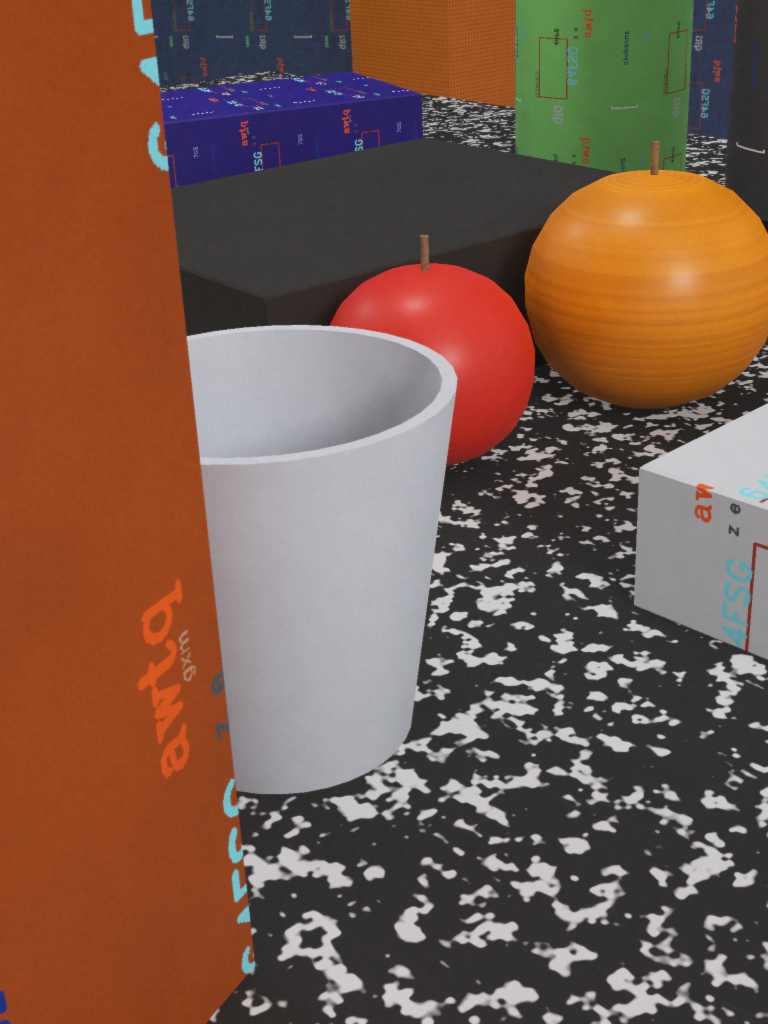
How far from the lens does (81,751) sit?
0.19 m

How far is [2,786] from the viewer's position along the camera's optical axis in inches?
6.84

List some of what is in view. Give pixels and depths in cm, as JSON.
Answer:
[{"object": "cup", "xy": [319, 539], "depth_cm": 25.2}]

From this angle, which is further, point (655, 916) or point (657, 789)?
point (657, 789)

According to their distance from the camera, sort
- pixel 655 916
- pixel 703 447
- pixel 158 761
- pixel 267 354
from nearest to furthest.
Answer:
pixel 158 761, pixel 655 916, pixel 267 354, pixel 703 447

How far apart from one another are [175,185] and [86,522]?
501 mm

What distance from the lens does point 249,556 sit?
0.25m

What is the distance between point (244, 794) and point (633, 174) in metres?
0.26

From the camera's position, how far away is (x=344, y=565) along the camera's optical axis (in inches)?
10.13

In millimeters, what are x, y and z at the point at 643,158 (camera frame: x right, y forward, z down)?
(131, 702, -178)

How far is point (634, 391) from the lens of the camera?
0.44 m

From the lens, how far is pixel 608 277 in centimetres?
42.5

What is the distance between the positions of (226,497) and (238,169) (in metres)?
0.45

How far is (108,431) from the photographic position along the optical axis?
7.09 inches

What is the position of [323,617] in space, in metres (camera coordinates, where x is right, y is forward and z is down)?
(-0.011, 0.262, 0.020)

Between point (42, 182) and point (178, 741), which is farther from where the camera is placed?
point (178, 741)

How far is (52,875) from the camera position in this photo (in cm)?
18.6

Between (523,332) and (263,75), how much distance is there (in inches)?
34.36
